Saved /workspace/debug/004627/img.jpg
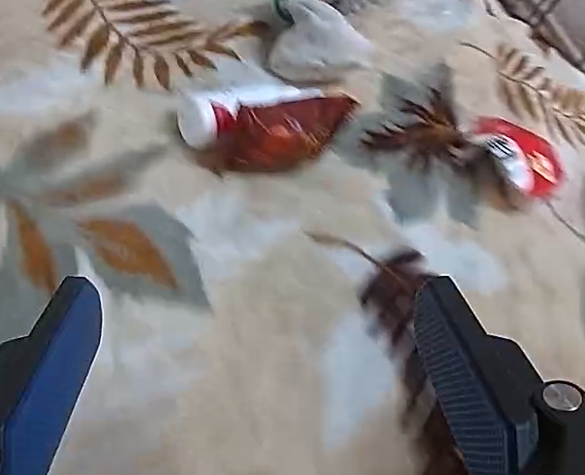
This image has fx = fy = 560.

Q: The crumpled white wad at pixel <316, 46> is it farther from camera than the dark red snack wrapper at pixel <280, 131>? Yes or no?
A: Yes.
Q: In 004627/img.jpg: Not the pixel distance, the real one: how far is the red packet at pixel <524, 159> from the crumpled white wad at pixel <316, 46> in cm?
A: 16.3 cm.
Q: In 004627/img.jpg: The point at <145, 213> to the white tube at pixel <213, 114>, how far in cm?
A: 6.8 cm.
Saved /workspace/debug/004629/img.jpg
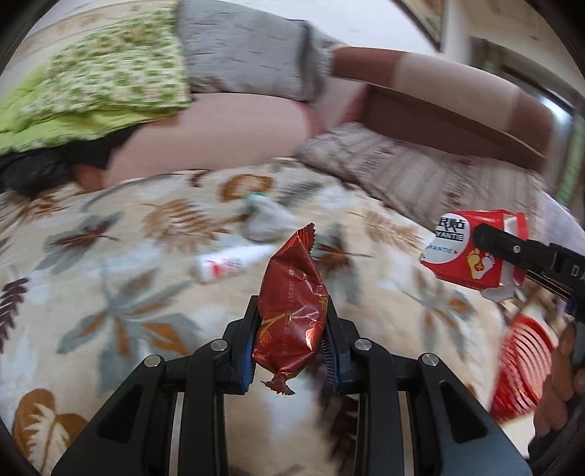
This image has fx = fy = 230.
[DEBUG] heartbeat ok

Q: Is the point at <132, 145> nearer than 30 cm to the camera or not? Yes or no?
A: No.
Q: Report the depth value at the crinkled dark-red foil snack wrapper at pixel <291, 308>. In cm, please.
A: 8.9 cm.
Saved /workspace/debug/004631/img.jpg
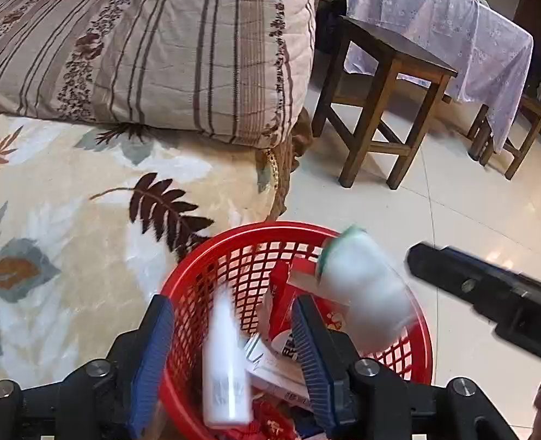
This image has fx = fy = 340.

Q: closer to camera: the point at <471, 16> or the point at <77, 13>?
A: The point at <77, 13>.
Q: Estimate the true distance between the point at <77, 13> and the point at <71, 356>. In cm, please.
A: 48.7 cm.
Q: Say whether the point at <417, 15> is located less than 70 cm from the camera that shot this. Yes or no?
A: No.
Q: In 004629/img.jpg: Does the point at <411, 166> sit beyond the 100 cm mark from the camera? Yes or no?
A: No.
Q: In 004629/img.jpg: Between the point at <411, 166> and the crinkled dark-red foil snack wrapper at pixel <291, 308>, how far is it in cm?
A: 62.2 cm.
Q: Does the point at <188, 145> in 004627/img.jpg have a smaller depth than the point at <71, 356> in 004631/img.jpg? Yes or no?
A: No.
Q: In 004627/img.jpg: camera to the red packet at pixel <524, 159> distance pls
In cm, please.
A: 35.9 cm.
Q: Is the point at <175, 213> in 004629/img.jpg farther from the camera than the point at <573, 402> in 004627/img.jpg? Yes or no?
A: Yes.
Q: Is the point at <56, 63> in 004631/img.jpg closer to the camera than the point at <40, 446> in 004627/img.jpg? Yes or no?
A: No.
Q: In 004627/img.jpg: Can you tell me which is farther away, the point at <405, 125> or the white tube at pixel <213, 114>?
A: The point at <405, 125>.
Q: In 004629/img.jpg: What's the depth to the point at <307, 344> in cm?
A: 8.0 cm.
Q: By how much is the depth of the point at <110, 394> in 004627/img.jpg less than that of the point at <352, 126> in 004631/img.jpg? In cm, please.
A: 96.5 cm.
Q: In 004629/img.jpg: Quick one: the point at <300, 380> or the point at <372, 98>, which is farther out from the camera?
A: The point at <372, 98>.
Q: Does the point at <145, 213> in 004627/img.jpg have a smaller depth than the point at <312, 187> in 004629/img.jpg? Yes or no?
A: Yes.
